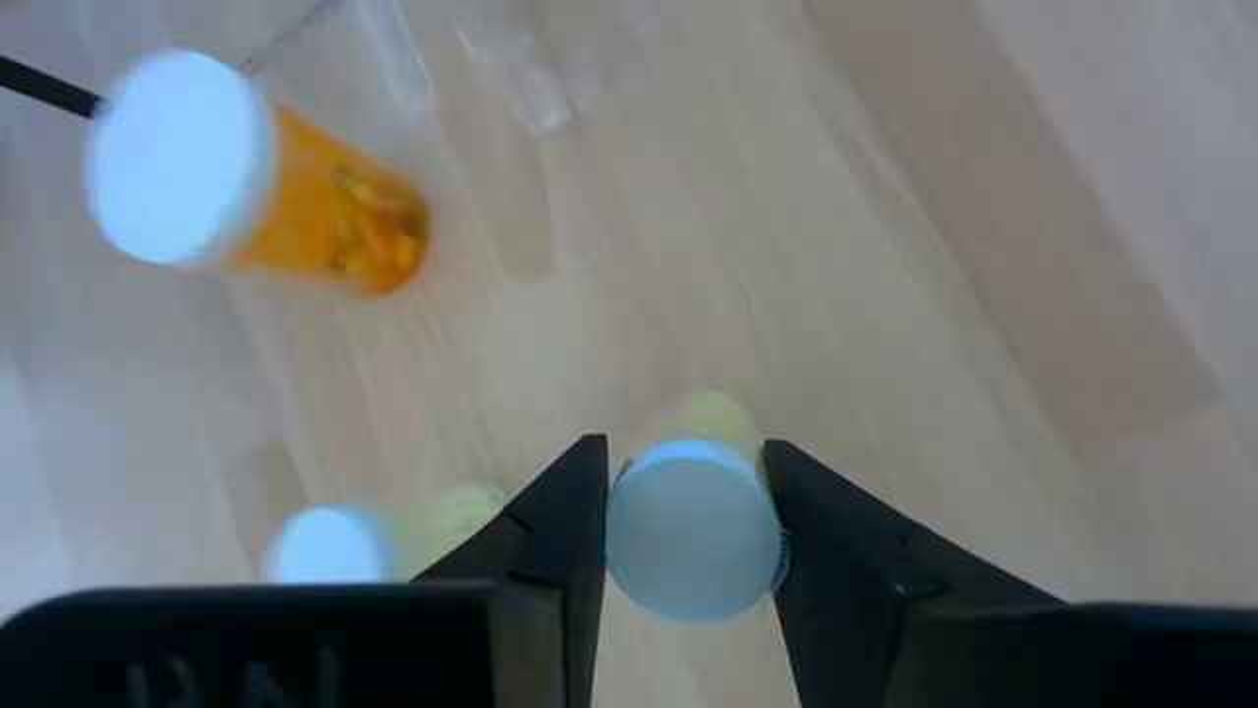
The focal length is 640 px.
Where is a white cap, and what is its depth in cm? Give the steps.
Pixel: (181, 140)
Edge pixels: (155, 262), (207, 56)
Apparent size = sqrt((207 - 155)^2 + (262 - 56)^2) = 212 px
Real size: about 4.5 cm
Distance = focal length * real size / apparent size = 640 * 4.5 / 212 = 13.6 cm
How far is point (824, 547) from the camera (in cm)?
7.4
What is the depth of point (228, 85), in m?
0.130
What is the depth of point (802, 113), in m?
0.164
